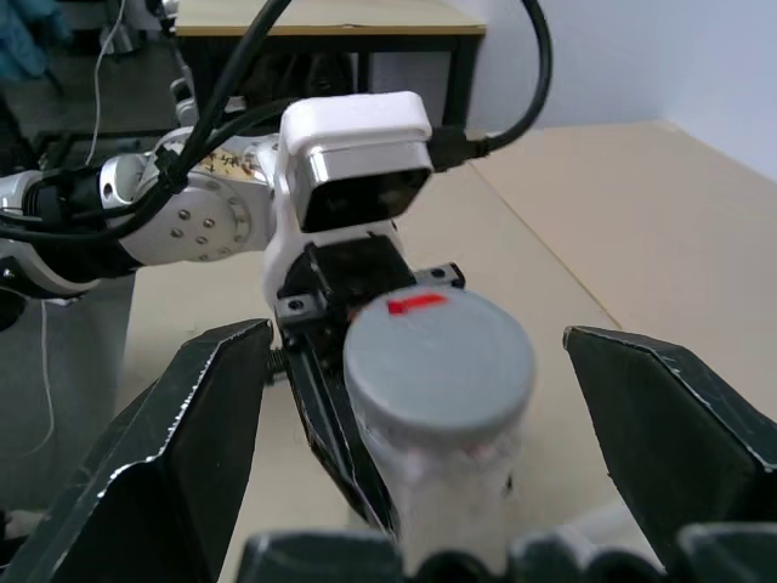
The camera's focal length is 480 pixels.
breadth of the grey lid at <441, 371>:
0.042 m.
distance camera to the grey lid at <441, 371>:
0.105 m.
